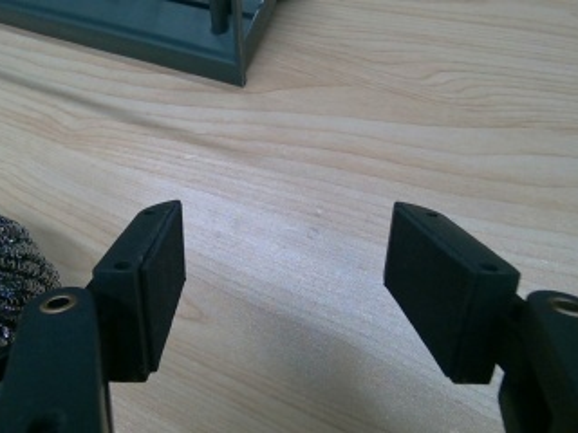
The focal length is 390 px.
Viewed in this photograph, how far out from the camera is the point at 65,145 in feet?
0.591

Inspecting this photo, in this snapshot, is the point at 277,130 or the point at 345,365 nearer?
the point at 345,365

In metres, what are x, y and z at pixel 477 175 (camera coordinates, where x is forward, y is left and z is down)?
(0.170, -0.078, -0.017)

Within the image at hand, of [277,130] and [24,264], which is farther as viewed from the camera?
[277,130]

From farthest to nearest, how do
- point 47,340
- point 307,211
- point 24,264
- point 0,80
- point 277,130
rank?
point 0,80 > point 277,130 > point 307,211 > point 24,264 > point 47,340

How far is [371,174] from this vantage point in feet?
0.560

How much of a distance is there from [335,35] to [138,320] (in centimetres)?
20.2

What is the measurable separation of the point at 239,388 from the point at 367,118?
13.1cm

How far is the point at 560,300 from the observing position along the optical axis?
0.234ft

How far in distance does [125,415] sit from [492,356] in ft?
0.347

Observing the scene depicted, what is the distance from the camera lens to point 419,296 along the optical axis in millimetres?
91

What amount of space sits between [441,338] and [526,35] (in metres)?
0.207

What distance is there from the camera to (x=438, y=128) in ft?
0.604

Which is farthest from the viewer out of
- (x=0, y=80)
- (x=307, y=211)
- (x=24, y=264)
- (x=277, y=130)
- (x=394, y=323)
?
(x=0, y=80)

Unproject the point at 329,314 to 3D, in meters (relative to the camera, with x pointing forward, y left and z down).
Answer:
(0.138, -0.014, 0.034)

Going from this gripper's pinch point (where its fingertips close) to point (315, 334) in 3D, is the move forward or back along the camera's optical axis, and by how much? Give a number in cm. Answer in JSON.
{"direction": "forward", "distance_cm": 2.2}

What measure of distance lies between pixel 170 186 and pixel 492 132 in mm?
145

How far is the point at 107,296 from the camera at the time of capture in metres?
0.068

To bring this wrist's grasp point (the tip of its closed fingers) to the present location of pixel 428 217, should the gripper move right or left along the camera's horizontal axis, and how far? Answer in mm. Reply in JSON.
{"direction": "right", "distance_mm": 34}

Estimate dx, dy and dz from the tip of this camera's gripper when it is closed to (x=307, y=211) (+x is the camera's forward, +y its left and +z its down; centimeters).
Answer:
(4.8, -0.9, -0.8)

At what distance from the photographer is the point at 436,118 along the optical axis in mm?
188

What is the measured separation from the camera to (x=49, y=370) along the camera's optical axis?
0.163ft

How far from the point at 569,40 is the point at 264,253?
0.199 m

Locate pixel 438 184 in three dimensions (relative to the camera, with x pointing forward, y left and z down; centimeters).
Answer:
(16.8, -6.1, -1.3)

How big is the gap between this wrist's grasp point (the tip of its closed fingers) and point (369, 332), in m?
0.049

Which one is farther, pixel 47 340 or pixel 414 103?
pixel 414 103

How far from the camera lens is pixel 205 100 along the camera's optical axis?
7.69 inches
